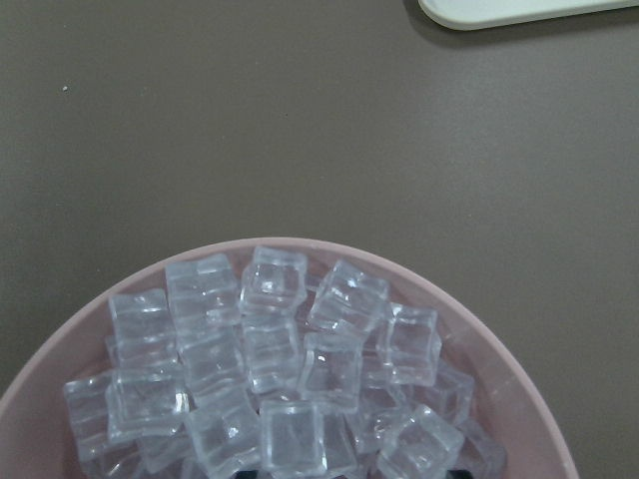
Prompt: What's the as-the-crow-flies distance from the spot at (613, 264) to the spot at (574, 39)?
(A) 360 mm
(B) 751 mm
(C) 172 mm
Response: C

Prompt: What's the as-the-crow-flies distance from the spot at (155, 413) to the ice at (280, 369)?
(A) 69 mm
(B) 46 mm
(C) 20 mm
(D) 30 mm
Response: B

Prompt: What's the as-the-crow-flies distance from the spot at (580, 311) to the spot at (406, 432)?
(A) 146 mm
(B) 275 mm
Response: A

Prompt: What's the as-the-crow-flies distance from the spot at (299, 313) to the spot at (608, 312)?
(A) 91 mm
(B) 190 mm
Response: B

Prompt: Let me know whether the spot at (406, 432) is farther from the camera than 300 mm.
(A) No
(B) Yes
Response: A

